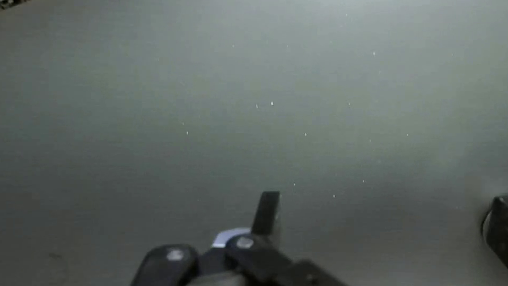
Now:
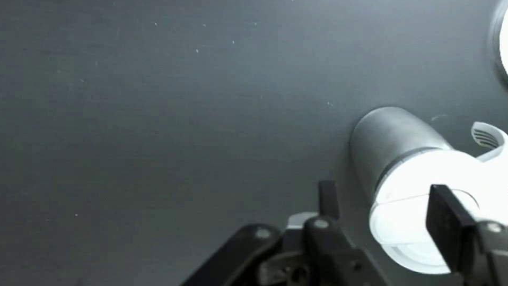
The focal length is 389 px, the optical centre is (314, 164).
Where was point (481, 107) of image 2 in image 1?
out of view
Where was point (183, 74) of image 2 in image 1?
[326, 216]
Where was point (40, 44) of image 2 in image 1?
[202, 225]
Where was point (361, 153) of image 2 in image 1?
out of view
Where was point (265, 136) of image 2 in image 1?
[407, 247]
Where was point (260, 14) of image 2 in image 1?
[382, 152]
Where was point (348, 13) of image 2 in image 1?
[458, 131]
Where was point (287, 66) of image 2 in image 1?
[414, 186]
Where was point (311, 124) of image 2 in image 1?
[445, 228]
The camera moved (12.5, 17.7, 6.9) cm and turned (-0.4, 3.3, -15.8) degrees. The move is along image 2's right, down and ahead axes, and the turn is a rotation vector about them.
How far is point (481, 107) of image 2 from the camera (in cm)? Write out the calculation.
In image 1: out of view, so can't triangulate
Depth ≈ 47.3 cm
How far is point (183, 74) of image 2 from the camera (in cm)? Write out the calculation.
In image 1: (326, 216)
Lens distortion: small
Corrected for the turn = (326, 216) rotated by (0.4, -3.3, 15.8) degrees = (290, 212)
Parallax in y = 212 − 74 = 138 px
Pixels from centre = 212 − 164 = 48 px
Depth = (focal length × move down − pixels from centre × move ahead) ÷ parallax = (389 × 17.7 − 48 × 6.9) ÷ 138 = (6885.3 − 331.2) ÷ 138 = 6554.1 ÷ 138 = 47.5 cm
